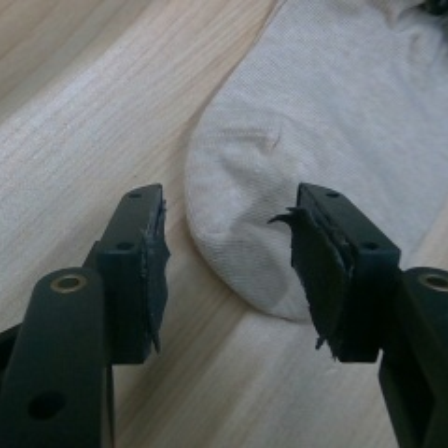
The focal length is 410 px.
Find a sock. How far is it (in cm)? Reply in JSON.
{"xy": [351, 109], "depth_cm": 14.2}
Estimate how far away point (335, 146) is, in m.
0.136
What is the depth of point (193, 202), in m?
0.122
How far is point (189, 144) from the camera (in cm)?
12.7
